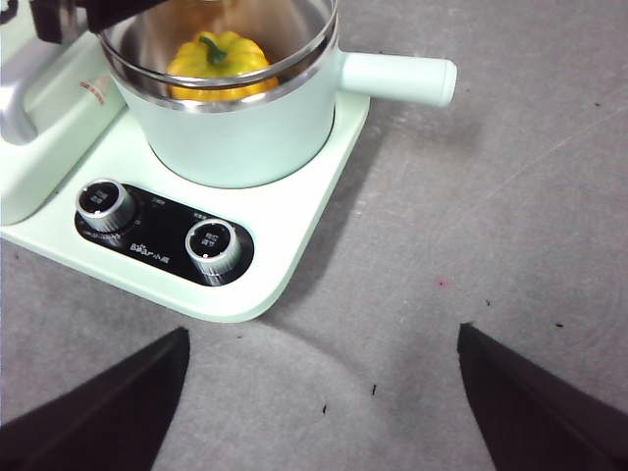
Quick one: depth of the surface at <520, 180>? About 15.9 in from the camera.
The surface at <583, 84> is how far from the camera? It's 18.1 in away.
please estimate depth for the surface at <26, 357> Close to 12.8 in.
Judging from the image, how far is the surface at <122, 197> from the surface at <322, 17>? It comes to 7.3 in.
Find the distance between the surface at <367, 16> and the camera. 20.4 in.
